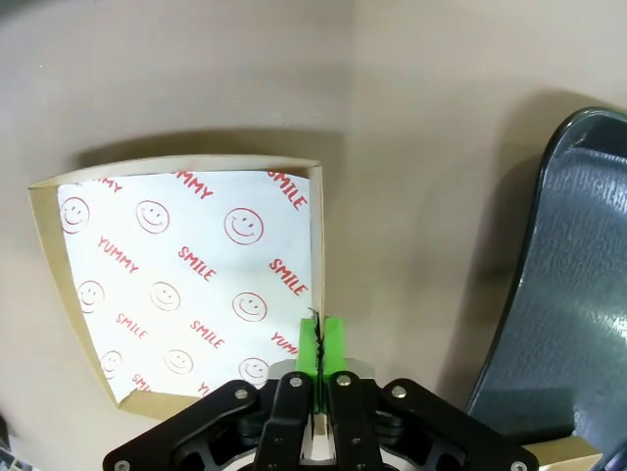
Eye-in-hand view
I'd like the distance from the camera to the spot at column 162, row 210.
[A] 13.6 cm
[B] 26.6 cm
A
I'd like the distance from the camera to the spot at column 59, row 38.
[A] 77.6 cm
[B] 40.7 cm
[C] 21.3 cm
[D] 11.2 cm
D
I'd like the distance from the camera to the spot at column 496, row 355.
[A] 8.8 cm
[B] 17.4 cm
B
